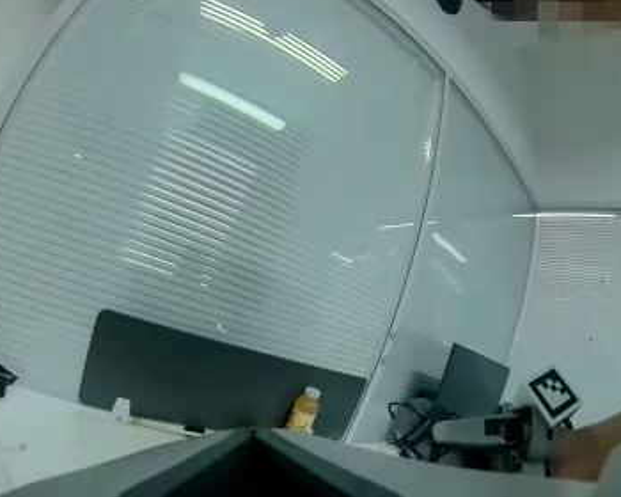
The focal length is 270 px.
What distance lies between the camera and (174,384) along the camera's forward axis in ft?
1.617

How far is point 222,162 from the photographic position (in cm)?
59.1

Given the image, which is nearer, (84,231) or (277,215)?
(84,231)

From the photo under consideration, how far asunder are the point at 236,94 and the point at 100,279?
1.760 ft

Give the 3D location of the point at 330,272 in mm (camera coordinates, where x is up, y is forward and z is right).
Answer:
(-64, 733, 56)

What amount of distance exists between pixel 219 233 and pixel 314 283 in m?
0.280

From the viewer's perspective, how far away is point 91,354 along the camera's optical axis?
40.7 centimetres

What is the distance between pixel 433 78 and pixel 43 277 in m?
1.478

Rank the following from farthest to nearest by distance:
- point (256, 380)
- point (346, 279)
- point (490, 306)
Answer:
point (490, 306) > point (346, 279) > point (256, 380)

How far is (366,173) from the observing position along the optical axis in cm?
81.3

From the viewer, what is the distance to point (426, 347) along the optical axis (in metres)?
0.965

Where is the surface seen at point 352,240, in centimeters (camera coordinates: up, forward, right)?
(2.4, 77.5, 11.8)

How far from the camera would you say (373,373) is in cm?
81.9

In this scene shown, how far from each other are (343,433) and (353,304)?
1.418ft

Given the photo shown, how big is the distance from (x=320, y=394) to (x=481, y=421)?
538 millimetres

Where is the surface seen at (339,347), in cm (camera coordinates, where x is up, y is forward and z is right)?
(-28.1, 74.6, 9.1)

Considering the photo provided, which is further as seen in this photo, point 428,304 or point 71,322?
point 428,304

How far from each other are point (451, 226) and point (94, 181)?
1160 millimetres

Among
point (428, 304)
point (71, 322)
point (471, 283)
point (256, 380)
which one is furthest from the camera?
point (471, 283)

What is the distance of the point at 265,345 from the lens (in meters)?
0.624

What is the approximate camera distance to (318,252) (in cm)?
71.3

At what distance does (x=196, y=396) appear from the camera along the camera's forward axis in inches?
20.34

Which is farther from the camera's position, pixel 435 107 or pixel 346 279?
pixel 435 107
